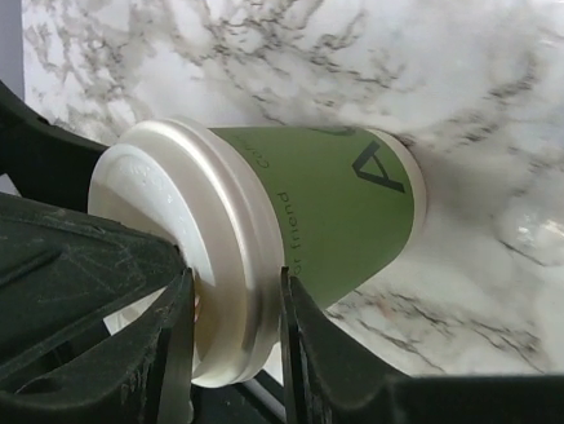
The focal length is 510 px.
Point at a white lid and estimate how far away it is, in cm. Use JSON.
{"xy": [173, 182], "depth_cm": 13.9}
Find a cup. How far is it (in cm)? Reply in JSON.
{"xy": [320, 202], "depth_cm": 16.3}
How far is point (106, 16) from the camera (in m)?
0.388
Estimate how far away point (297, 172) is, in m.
0.163
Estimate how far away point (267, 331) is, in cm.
14.6
